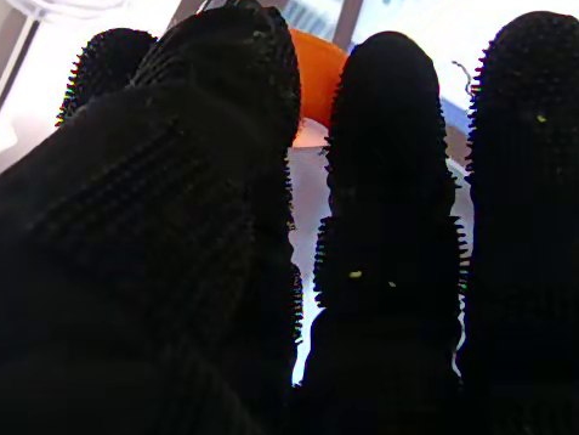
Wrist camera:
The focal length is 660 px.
Looking at this photo, would you say the point at (381, 18) is nearer to the camera than the point at (414, 142)?
No
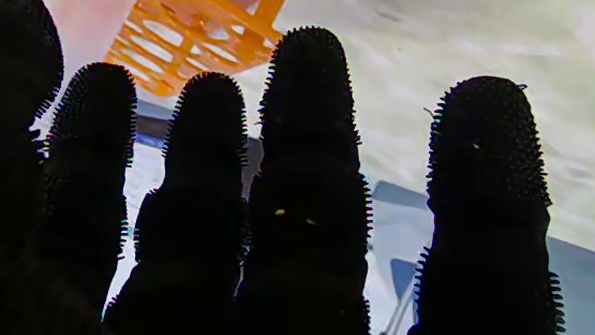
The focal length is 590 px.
Looking at this photo, would you say the point at (397, 46) is nearer to the camera than the point at (401, 4)?
No
